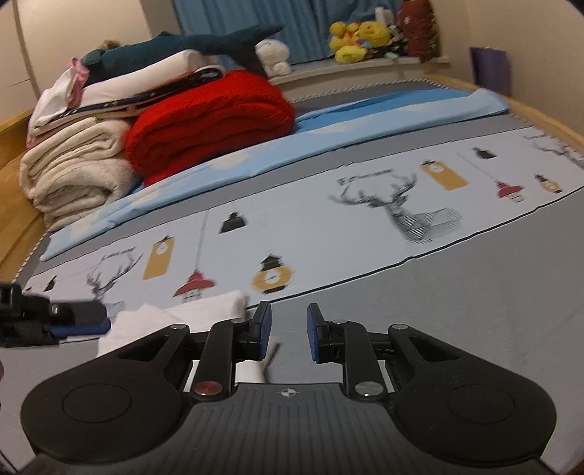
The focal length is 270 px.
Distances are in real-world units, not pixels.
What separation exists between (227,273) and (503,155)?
684 millimetres

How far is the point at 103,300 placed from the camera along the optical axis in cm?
46.8

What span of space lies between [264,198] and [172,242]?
225 mm

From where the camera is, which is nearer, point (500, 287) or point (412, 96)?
point (500, 287)

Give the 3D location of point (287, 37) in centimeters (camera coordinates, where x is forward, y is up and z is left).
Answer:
(153.1, 146.6, 1.7)

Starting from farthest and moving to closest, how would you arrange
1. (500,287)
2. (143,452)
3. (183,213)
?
(183,213) > (500,287) > (143,452)

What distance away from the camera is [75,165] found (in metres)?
0.755

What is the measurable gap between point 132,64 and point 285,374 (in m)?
1.138

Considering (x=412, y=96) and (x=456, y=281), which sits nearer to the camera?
(x=456, y=281)

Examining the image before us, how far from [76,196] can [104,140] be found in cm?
25.2

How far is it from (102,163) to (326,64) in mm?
1225

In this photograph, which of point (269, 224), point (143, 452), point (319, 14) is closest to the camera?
point (143, 452)

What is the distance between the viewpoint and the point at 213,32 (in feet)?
4.724

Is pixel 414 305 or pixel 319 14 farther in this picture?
pixel 319 14

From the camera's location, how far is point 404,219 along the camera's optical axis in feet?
1.396

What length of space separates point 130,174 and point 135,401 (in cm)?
100.5

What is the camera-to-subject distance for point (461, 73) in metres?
1.049

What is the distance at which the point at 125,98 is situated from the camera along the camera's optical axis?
748 millimetres

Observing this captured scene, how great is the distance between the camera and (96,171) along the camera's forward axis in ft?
2.502

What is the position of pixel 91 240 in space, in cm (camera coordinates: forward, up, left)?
(70.6, 1.4, 63.5)

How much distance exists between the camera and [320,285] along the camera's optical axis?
1.217 ft

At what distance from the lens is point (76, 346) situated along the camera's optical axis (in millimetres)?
382

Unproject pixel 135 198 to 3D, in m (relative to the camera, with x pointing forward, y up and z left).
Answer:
(0.776, 0.151, 0.500)
